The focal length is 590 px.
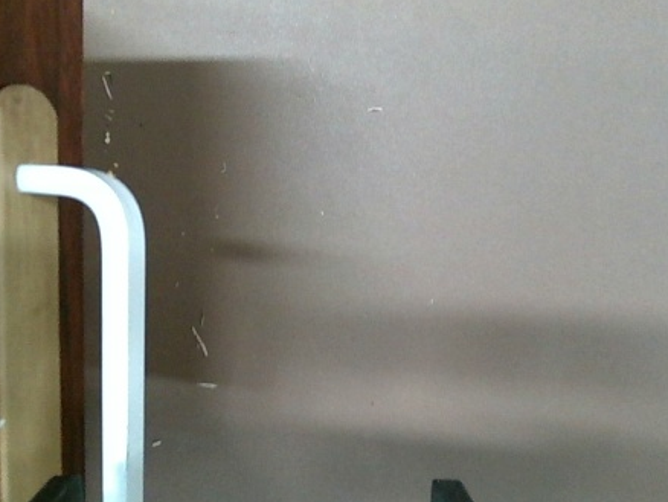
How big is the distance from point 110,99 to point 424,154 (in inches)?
6.49

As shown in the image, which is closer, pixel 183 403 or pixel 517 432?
pixel 517 432

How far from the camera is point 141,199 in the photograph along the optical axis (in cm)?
30.9

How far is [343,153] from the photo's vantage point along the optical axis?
29.1 centimetres

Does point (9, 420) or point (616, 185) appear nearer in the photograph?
point (9, 420)

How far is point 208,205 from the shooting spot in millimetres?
305

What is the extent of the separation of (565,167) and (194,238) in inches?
7.25

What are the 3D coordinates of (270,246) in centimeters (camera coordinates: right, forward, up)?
(-3.3, 30.3, 0.2)

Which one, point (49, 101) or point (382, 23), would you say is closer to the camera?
point (49, 101)

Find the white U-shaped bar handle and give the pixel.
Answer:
(121, 385)

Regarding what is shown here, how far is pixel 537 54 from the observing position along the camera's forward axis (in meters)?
0.273

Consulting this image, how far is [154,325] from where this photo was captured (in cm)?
31.7

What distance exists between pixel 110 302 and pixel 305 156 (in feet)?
0.534

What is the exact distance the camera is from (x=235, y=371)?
0.314m

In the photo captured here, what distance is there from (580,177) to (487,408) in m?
0.119

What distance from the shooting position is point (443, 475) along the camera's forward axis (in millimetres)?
304

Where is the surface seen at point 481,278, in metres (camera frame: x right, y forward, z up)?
(0.070, 0.289, -0.013)

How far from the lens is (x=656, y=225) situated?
27.5 cm
